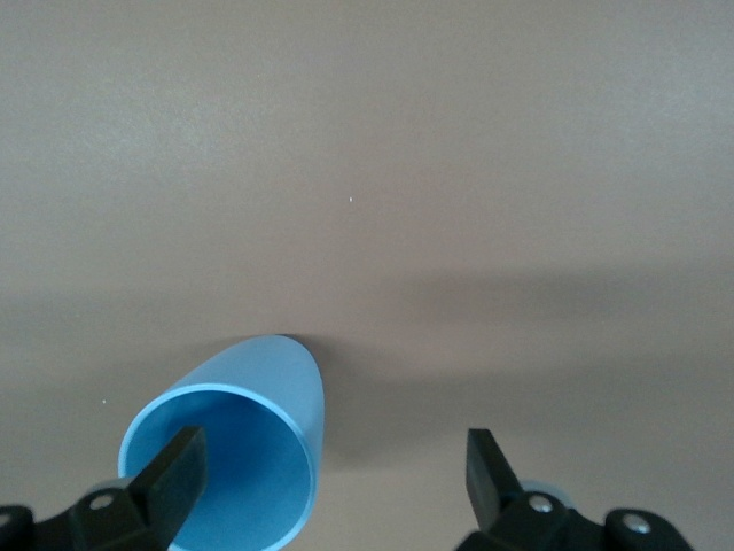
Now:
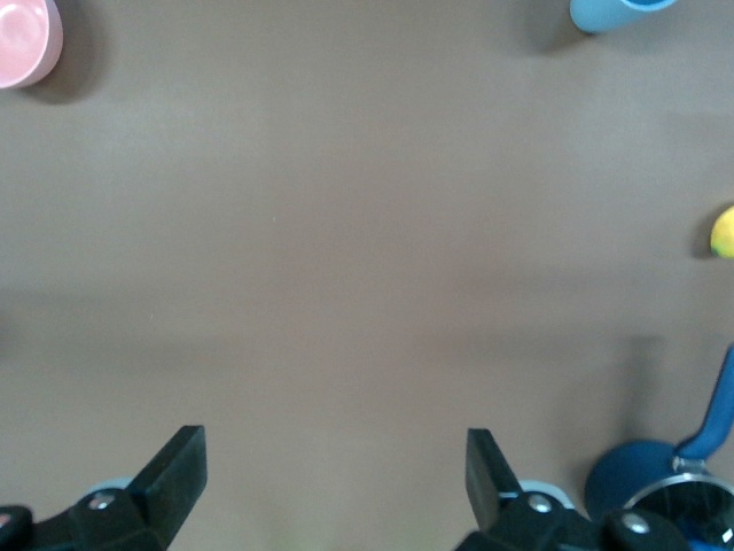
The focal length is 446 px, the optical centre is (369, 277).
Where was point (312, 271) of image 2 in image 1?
[426, 303]
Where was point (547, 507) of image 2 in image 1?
on the gripper
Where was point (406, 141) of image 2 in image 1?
[632, 26]
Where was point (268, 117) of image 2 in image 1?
out of view
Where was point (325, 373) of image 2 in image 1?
[444, 504]
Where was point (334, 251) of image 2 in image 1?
[472, 262]
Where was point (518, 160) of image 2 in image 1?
out of view
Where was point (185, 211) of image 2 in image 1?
[166, 185]
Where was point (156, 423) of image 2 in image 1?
out of view
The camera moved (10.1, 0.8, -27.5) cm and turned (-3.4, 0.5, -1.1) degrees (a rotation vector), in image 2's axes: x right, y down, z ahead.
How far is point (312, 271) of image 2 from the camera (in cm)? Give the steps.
In image 1: (426, 303)
Lens distortion: small
With the camera's turn undone = (426, 303) rotated by (3.4, -0.5, 1.1) degrees = (422, 278)
Disparity in x = 422 - 312 = 110 px
Pixels from centre = 422 - 369 = 53 px
Depth = (focal length · move right - pixels from centre · move ahead) / disparity = (446 · 10.1 - 53 · (-27.5)) / 110 = (4504.6 - (-1457.5)) / 110 = 5962.1 / 110 = 54.2 cm
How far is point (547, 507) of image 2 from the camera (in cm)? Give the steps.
In image 1: it moves with the camera, so can't triangulate
Estimated depth ≈ 10.1 cm
